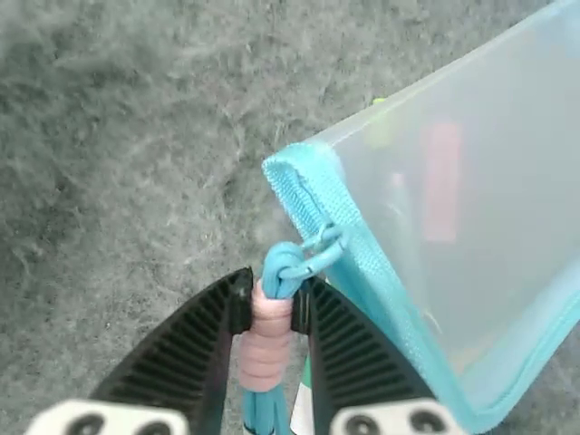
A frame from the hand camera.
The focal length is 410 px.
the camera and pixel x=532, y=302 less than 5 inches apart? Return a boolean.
False
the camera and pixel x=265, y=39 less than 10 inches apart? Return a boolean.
True
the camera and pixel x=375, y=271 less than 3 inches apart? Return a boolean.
False
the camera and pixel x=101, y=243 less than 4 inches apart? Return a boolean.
False
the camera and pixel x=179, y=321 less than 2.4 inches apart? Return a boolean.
False
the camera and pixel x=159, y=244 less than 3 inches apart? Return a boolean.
False
